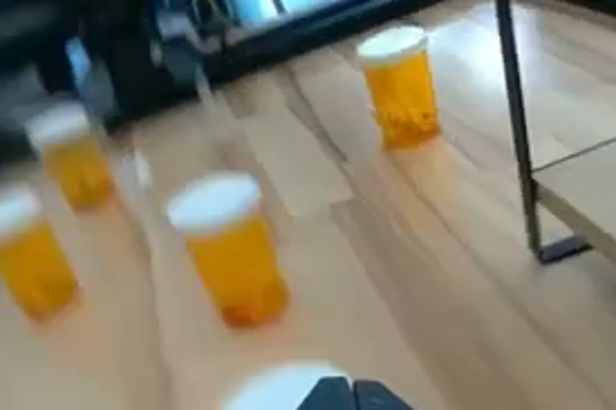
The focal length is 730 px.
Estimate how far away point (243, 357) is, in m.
0.35
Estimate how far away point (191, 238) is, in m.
0.34
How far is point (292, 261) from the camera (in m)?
0.41
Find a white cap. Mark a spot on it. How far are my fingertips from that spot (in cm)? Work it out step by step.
Where the fingertips would meet: at (359, 407), depth ≈ 10.9 cm
White cap: at (216, 200), depth ≈ 34.8 cm
Ahead = object depth - fingertip depth = 34.8 - 10.9 = 23.9 cm
Right of the fingertips ≈ -4.6 cm
Down from the fingertips ≈ -5.8 cm
Total distance = √(ahead² + right² + down²) = √(23.9² + (-4.6)² + (-5.8)²) = 25.0 cm
